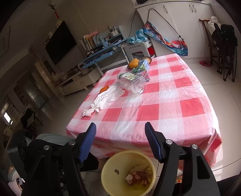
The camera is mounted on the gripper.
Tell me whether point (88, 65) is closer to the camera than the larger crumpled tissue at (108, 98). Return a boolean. false
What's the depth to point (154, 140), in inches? 3.1 inches
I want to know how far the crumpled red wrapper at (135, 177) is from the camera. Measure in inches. 15.1 inches
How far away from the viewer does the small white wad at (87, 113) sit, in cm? 32.2 centimetres
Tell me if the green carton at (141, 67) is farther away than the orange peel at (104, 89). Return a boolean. false
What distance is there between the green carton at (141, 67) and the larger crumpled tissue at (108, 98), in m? 0.175 metres
